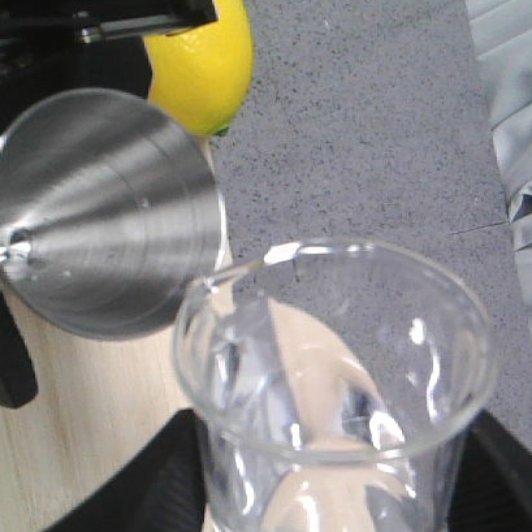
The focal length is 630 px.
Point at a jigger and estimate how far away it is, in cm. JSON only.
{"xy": [104, 210], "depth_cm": 13.1}
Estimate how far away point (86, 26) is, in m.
0.134
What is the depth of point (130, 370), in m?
0.270
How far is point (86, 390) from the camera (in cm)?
25.6
